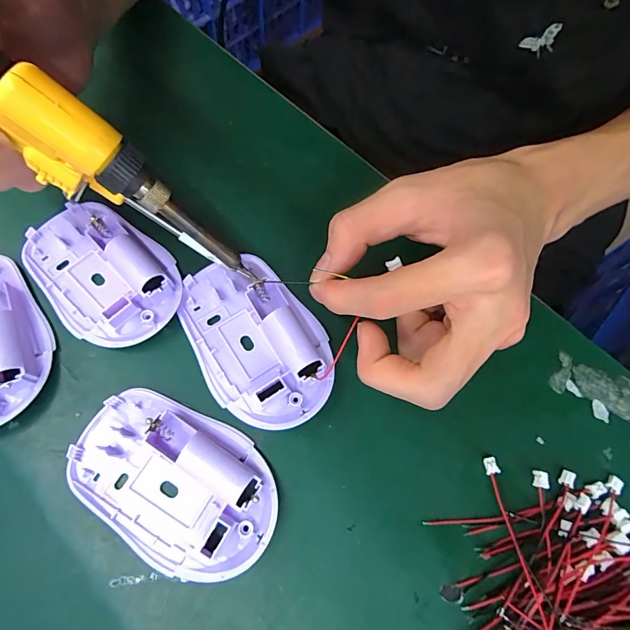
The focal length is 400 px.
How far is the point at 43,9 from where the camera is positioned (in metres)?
0.159

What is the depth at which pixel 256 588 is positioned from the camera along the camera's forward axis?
0.559 feet

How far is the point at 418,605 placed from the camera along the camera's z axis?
0.562ft

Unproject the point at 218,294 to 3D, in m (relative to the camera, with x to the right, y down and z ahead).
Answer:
(-0.052, -0.011, 0.216)

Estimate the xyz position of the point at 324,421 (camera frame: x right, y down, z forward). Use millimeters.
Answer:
(4, 53, 198)

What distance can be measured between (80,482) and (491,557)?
0.187 metres

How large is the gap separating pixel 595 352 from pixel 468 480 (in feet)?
0.334

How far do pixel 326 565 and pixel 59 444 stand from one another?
0.445ft

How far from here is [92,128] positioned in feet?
0.459

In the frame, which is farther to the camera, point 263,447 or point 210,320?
point 210,320

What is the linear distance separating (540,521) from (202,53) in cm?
34.5

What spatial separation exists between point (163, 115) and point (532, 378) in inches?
10.62

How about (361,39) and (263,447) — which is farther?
(361,39)

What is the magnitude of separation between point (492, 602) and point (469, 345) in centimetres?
11.0

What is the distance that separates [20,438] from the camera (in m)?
0.187

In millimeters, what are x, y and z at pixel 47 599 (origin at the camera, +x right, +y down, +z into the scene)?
(-111, 118, 163)

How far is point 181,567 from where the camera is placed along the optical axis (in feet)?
0.549

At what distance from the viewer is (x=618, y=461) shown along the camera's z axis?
19.7 centimetres

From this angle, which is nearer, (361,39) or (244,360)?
(244,360)

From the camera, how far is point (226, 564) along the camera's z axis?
167 mm

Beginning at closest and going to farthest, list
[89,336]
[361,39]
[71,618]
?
1. [71,618]
2. [89,336]
3. [361,39]

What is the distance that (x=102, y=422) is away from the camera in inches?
7.40

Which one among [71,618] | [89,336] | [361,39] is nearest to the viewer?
[71,618]
